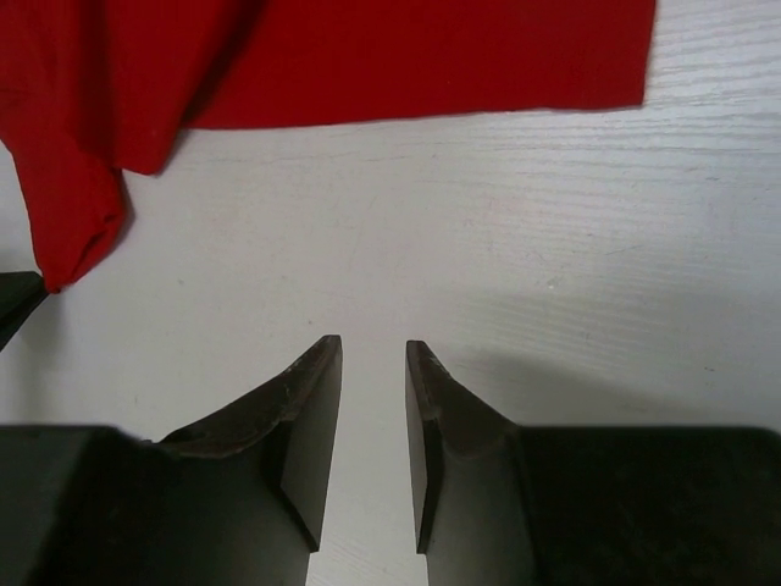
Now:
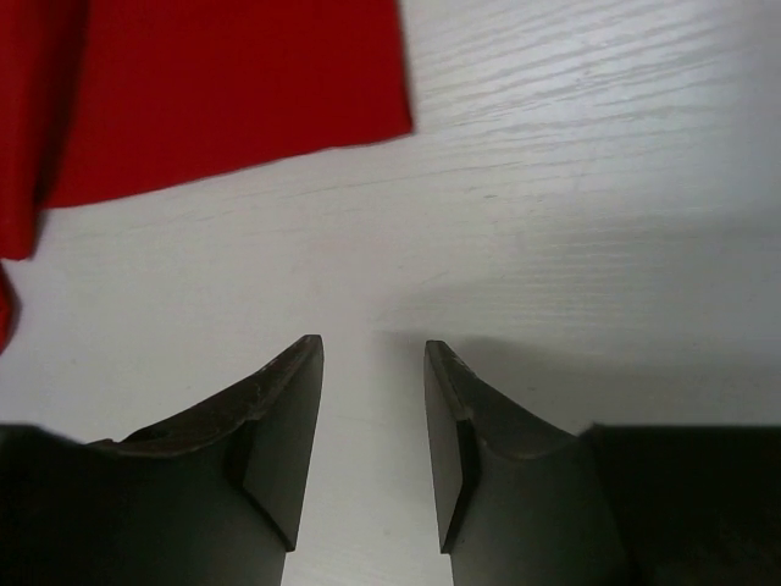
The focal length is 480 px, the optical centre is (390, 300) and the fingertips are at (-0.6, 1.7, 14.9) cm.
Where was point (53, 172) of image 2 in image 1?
[209, 93]
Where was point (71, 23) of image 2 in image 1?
out of view
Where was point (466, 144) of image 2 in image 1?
[698, 125]
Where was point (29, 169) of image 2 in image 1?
[193, 86]
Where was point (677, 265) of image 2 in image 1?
out of view
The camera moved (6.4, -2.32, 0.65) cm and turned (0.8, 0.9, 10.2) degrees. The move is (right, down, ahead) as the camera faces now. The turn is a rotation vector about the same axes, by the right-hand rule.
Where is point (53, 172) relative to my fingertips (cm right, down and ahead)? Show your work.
Same point in image 1: (209, 93)
Lens distortion: small
Without the rotation = (209, 93) rotated by (-0.8, -0.9, -10.2) degrees = (168, 135)
Parallax in x = 168 − 53 = 115 px
Pixels from centre = 168 − 390 = -222 px
Depth = (focal length × move right − pixels from centre × move ahead) ÷ parallax = (480 × 6.4 − (-222) × 0.65) ÷ 115 = (3072 − (-144.3)) ÷ 115 = 3216.3 ÷ 115 = 28.0 cm
Right of the camera ≈ -20.1 cm
Down from the camera ≈ -7.5 cm
Offset = (right, down, depth) − fingertips = (-20.1, -7.5, 28.0) − (-0.6, 1.7, 14.9) = (-19.5, -9.2, 13.1) cm
Would the fingertips close on that exact spot? no
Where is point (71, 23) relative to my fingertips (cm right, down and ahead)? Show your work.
Same point in image 1: out of view, so can't triangulate
Estimated depth ≈ 22.5 cm
Right of the camera ≈ -15.2 cm
Down from the camera ≈ -13.2 cm
Offset = (right, down, depth) − fingertips = (-15.2, -13.2, 22.5) − (-0.6, 1.7, 14.9) = (-14.6, -14.9, 7.6) cm
Would the fingertips close on that exact spot? no
